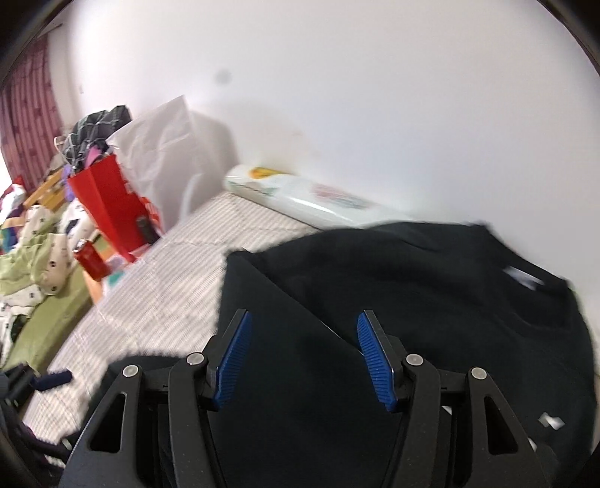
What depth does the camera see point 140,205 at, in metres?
I'd say 0.447 m.

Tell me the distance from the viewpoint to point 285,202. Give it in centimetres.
Somewhere near 31.7 cm.

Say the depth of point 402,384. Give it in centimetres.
I'd say 6.6 cm.

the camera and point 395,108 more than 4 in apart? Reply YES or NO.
YES

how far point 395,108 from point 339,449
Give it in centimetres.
32.6 cm

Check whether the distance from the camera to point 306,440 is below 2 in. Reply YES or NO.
NO

